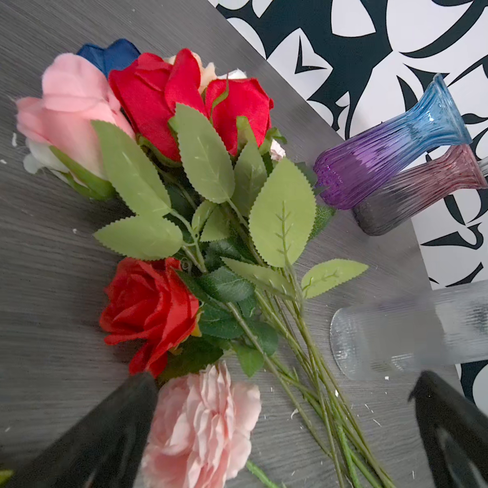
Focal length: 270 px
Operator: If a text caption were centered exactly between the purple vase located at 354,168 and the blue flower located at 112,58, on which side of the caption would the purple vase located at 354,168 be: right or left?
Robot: Right.
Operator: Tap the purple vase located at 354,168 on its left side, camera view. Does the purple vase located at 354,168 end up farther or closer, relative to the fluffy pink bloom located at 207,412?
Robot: Farther.
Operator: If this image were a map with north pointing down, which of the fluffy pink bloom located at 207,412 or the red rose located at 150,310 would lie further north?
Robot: The fluffy pink bloom.
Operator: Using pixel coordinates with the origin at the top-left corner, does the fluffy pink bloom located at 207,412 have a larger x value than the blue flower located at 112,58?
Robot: Yes.
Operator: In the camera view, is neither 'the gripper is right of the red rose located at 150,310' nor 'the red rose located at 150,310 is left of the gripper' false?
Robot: Yes.
